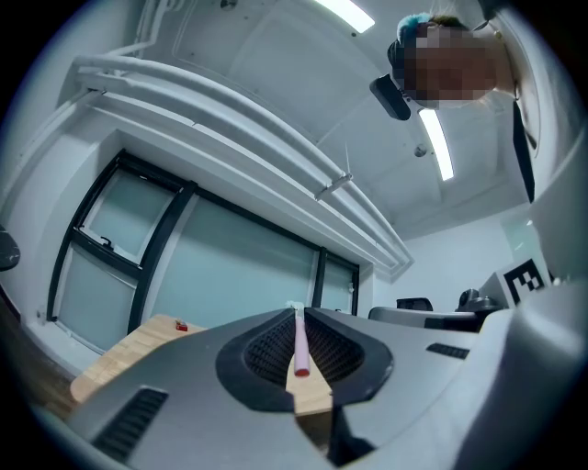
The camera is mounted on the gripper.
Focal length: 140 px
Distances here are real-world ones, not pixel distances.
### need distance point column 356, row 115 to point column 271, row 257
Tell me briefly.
They're about 7.1 feet apart.

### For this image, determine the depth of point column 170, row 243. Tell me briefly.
Approximately 2.9 feet.

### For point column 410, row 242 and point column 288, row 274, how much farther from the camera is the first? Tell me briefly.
About 3.3 feet further away.

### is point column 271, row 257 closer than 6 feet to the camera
Yes

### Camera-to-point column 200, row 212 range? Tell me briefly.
About 3.6 feet from the camera.

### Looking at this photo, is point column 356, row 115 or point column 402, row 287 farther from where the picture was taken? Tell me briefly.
Point column 402, row 287 is the farther one.

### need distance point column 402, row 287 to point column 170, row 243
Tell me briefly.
I'd say 11.7 feet.

